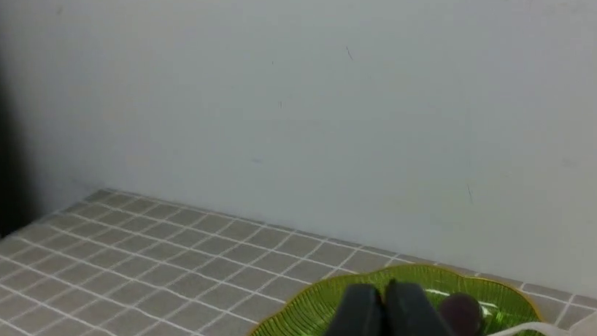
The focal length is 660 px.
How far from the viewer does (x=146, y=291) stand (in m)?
0.645

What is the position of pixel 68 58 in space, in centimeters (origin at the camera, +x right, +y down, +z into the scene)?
(-27.5, -13.1, 81.7)

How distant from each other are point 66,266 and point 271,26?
0.326 m

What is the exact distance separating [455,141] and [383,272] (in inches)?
5.35

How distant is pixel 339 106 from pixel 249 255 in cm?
18.6

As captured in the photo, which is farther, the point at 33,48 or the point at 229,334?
the point at 33,48

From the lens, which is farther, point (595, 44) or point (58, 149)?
point (58, 149)

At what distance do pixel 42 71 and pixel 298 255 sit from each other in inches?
16.46

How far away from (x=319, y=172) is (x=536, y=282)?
0.234 metres

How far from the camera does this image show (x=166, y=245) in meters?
0.728

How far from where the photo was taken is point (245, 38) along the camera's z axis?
0.660m

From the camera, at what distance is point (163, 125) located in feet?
2.529

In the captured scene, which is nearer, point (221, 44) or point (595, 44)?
point (595, 44)

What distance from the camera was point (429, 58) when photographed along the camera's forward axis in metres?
0.559

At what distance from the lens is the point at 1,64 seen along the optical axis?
2.939 feet

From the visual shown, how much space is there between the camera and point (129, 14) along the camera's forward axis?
735 mm

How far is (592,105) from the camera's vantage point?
503 millimetres

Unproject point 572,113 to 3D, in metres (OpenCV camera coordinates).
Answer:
(0.219, -0.043, 0.515)

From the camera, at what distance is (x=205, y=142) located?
74.5 cm

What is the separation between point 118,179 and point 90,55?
0.159m

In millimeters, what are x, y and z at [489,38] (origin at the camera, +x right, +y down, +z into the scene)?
(155, -105, 526)
